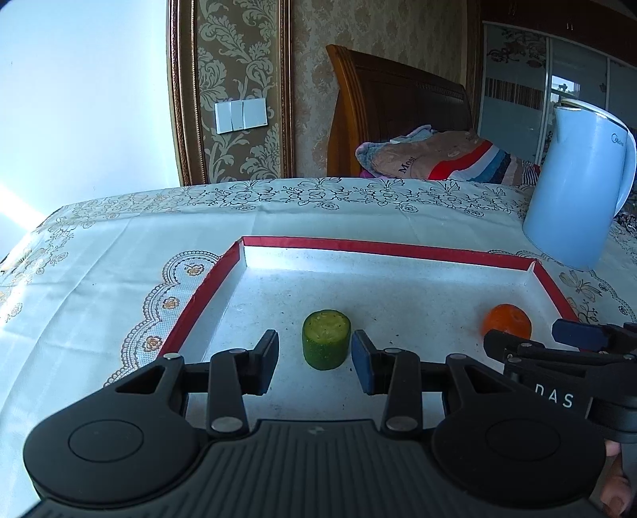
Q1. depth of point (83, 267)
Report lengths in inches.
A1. 11.7 inches

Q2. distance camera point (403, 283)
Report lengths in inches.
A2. 10.9 inches

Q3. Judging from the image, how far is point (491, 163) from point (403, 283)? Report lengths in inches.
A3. 61.3 inches

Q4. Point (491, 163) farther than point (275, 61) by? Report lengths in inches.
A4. 24.8 inches

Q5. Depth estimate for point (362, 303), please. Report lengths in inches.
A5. 10.1 inches

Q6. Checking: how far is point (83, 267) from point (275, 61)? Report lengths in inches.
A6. 31.7 inches

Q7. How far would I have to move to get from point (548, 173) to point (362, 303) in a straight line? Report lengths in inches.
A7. 13.6 inches

